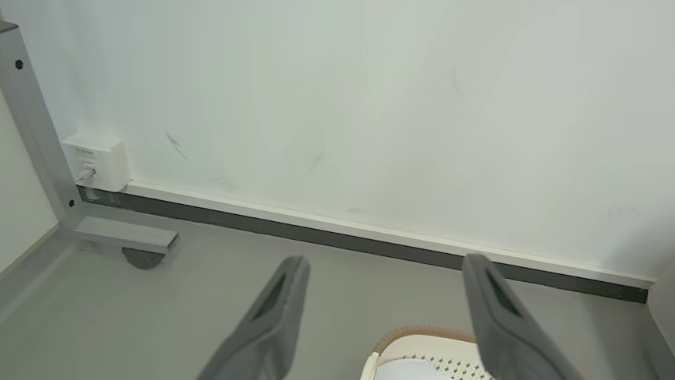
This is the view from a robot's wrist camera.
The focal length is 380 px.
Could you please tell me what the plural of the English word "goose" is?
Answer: The plural of "goose" is "geese".
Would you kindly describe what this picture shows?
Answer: Two grey gripper fingers point over a grey floor towards a scuffed white wall, with a cream perforated object partly visible at the bottom, and a metal frame with a caster and a white box with a cable on the left.
Tell me how far into the scene the basket located at column 416, row 344 sits, measured from the camera. Answer in mm.
Answer: 472mm.
Range to the spot at pixel column 61, row 321? Answer in mm.
Answer: 610mm.
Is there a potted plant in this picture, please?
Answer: No, there is no potted plant in view.
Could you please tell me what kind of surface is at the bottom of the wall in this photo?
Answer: A plain grey floor
